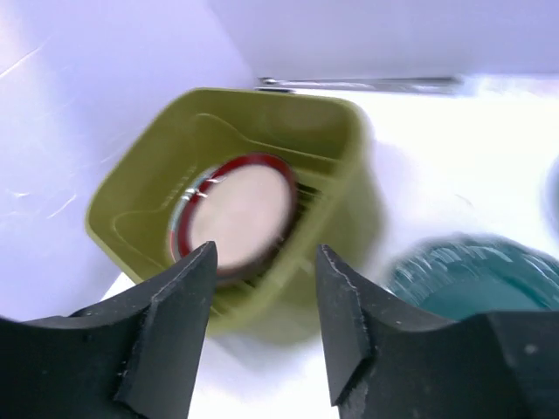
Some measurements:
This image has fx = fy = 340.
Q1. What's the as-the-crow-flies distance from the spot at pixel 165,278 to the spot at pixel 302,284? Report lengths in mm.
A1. Roughly 206 mm.

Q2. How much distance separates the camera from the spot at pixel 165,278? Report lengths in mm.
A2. Roughly 101 mm.

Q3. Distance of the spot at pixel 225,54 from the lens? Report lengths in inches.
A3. Roughly 29.1 in.

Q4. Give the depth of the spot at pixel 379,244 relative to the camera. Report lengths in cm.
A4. Roughly 43.6 cm.

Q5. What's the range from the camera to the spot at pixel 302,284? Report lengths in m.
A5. Roughly 0.295 m.

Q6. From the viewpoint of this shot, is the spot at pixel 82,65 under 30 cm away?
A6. Nope.

